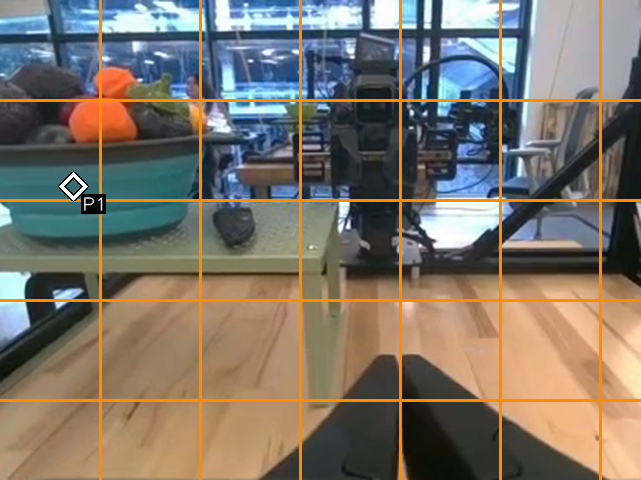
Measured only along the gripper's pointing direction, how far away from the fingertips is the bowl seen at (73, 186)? 27.8 cm
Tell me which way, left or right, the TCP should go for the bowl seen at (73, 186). Left
